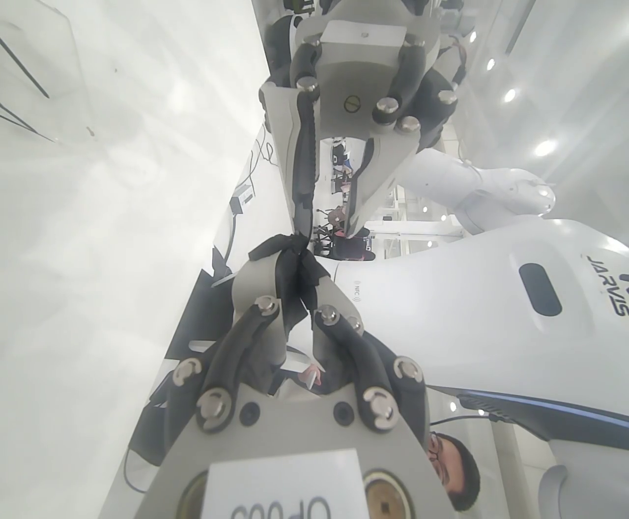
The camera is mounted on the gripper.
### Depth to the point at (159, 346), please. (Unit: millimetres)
Roughly 303 mm.

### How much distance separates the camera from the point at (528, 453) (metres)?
Roughly 2.653 m.

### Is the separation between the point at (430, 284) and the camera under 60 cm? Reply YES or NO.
YES.

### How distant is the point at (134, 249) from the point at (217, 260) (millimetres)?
Roughly 745 mm.

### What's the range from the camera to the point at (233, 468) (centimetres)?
Roughly 5.0 cm.

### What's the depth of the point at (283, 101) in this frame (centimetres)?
Roughly 9.4 cm.

